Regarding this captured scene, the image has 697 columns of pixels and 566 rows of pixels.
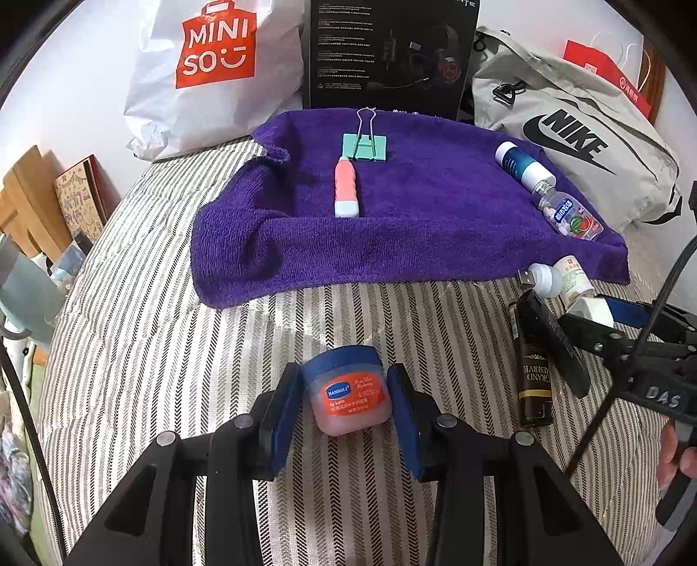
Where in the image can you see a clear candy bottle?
(569, 216)

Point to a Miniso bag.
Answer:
(209,65)

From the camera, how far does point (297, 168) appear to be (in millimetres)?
209

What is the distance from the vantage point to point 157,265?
0.16 m

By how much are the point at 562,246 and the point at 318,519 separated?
8.64 inches

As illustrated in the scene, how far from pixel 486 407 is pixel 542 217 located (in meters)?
0.21

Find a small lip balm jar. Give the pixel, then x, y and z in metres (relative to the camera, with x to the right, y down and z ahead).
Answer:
(349, 395), at (0.002, 0.037, 0.102)

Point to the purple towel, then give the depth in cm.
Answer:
(392, 227), 13.0 cm

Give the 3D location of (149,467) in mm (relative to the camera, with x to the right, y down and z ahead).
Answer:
(-56, 47, 50)

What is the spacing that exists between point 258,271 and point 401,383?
9.2cm

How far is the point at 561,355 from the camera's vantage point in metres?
0.11

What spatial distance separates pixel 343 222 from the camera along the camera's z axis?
12.8cm

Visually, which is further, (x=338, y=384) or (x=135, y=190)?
(x=135, y=190)

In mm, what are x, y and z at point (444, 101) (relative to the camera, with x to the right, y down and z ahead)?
(137, -277, 273)

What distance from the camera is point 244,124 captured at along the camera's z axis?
24.2 cm

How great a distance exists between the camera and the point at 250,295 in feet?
0.48

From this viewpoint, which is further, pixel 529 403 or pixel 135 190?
pixel 135 190

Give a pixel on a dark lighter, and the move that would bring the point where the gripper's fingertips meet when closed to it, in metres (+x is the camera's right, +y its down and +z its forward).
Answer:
(534,379), offset (0.103, 0.007, -0.017)

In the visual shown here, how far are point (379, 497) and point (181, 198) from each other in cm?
27.6

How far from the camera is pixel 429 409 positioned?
83 mm

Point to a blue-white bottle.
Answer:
(521, 164)

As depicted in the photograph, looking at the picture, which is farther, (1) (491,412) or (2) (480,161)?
(2) (480,161)

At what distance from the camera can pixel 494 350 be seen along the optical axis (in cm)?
13.4
